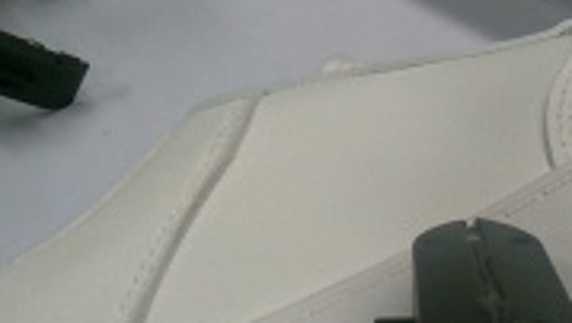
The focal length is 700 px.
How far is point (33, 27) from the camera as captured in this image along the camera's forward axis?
1.130 ft

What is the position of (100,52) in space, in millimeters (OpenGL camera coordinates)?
(-77, 45, -322)

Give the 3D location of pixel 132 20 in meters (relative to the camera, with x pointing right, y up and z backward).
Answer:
(-0.065, 0.061, -0.334)

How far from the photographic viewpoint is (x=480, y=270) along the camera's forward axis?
89mm

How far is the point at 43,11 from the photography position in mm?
352

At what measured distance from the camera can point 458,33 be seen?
284 millimetres

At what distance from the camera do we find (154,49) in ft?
1.039

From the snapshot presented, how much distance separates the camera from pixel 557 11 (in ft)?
0.921

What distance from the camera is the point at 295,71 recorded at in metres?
0.288

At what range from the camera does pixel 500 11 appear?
11.32 inches

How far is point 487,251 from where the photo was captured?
94 millimetres
